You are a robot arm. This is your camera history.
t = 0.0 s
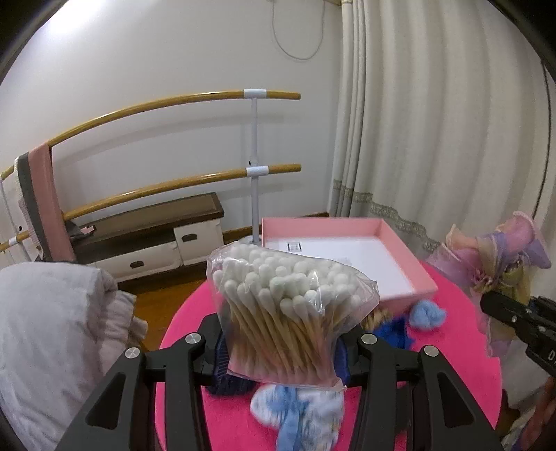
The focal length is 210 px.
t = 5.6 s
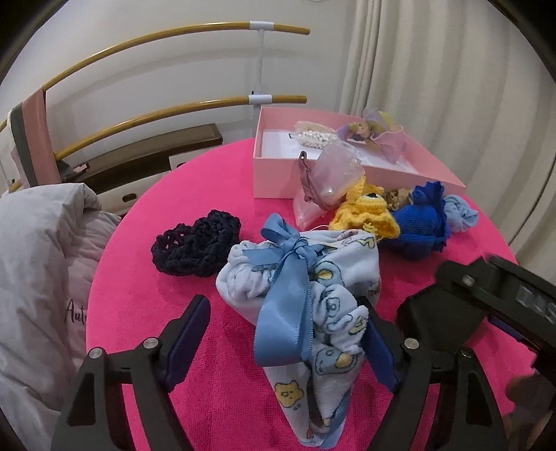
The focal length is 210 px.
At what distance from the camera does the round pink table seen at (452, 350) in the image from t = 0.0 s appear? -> About 256 millimeters.
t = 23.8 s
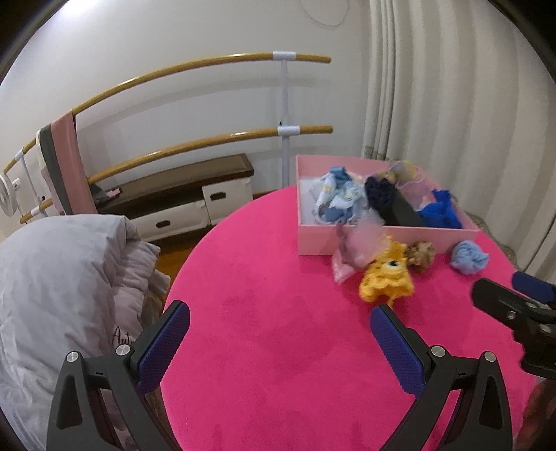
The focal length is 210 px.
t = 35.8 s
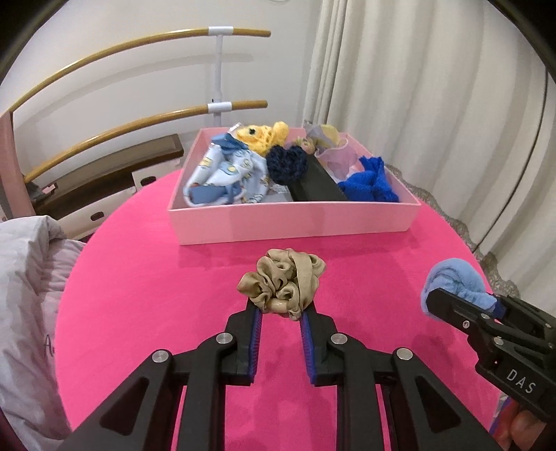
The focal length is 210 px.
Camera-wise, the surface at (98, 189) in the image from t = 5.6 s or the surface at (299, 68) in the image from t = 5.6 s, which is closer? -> The surface at (98, 189) in the image from t = 5.6 s is closest.
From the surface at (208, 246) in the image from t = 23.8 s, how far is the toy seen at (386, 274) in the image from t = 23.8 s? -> Somewhere around 246 millimeters.
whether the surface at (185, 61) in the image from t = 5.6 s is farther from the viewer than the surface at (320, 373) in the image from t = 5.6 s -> yes
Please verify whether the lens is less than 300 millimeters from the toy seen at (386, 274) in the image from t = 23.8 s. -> yes
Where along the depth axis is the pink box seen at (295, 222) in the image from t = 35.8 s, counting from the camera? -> The camera is 232 millimeters from the pink box seen at (295, 222) in the image from t = 35.8 s.
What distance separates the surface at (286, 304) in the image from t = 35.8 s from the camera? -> Roughly 103 millimeters from the viewpoint.
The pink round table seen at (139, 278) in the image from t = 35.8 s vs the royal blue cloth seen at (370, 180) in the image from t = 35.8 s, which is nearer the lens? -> The closer one is the pink round table.
